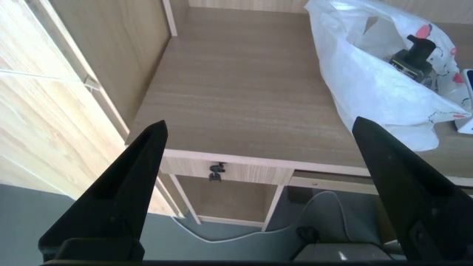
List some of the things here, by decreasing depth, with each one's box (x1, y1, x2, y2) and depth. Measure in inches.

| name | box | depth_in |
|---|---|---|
| white plastic bag | [305, 0, 472, 151] | 20.2 |
| black bottle | [389, 35, 436, 83] | 16.7 |

